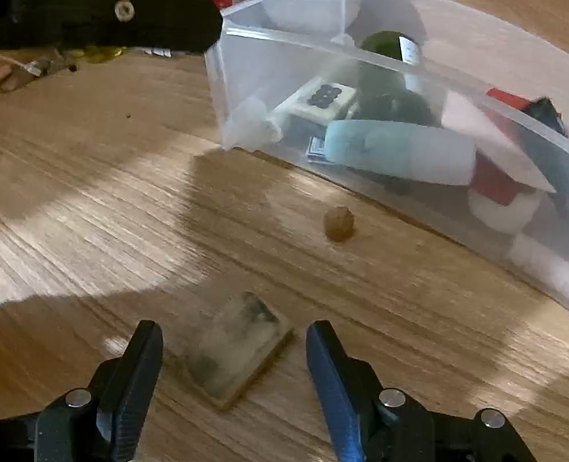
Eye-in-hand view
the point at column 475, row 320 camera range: 13.4 centimeters
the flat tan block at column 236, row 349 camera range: 11.7 centimeters
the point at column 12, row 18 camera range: 4.1 centimeters
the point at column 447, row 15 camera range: 20.3 centimeters
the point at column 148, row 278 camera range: 14.6 centimeters
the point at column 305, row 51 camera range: 12.7 centimeters
